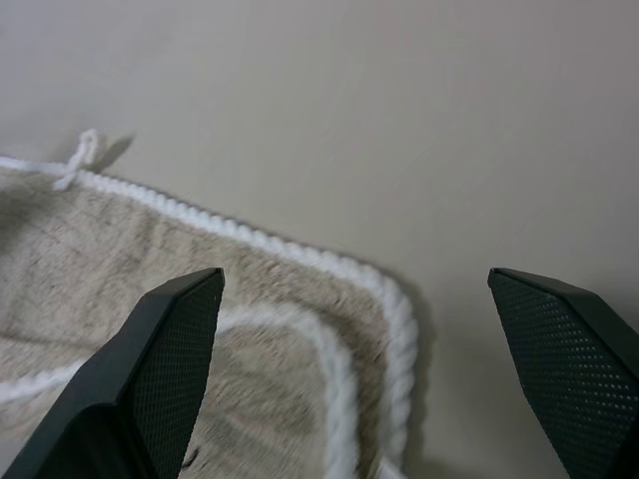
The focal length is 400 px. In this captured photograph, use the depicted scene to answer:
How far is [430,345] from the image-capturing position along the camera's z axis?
134mm

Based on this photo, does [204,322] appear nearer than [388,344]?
Yes

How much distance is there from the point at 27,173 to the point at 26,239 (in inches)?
2.23

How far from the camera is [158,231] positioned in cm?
20.1

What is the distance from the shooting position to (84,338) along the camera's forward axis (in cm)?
18.8

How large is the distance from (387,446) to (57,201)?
0.767ft

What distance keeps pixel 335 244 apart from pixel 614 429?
0.12 metres

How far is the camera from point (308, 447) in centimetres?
13.6

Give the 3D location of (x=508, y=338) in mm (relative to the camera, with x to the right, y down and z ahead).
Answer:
(47, 23, 93)

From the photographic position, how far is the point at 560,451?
0.07 meters

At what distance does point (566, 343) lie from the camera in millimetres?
70

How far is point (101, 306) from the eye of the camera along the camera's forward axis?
0.19 meters

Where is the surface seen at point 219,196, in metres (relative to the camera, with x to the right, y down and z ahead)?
(-0.048, -0.023, 0.202)

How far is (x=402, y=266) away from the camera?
15.1cm

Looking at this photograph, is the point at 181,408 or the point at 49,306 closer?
the point at 181,408

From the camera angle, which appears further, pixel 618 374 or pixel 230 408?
pixel 230 408

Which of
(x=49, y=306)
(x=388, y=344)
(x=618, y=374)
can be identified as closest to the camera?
(x=618, y=374)

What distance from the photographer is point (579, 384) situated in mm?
67

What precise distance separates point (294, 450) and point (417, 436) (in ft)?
0.14

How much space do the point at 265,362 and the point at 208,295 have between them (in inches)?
2.91

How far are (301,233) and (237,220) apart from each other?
0.118 ft

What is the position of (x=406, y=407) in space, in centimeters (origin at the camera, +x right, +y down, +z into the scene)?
(3.0, 5.5, 12.8)

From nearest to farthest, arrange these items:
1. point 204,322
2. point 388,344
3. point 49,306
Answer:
point 204,322
point 388,344
point 49,306
